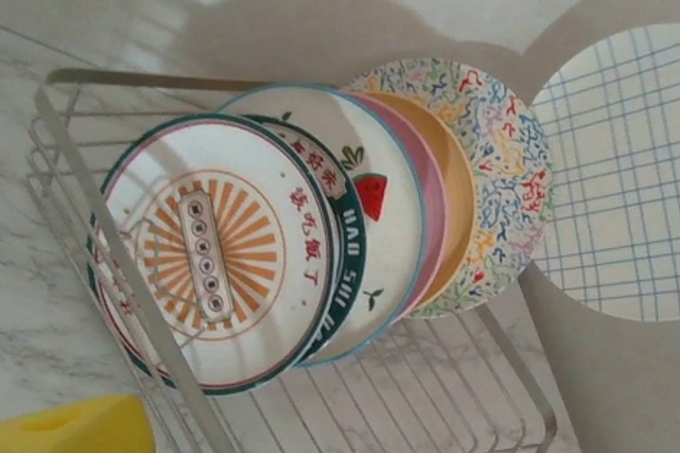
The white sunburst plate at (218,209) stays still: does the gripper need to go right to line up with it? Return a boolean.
False
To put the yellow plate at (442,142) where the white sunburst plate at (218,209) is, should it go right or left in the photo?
Left.
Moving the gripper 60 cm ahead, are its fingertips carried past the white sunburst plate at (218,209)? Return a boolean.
True
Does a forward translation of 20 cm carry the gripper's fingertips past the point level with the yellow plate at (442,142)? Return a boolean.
False
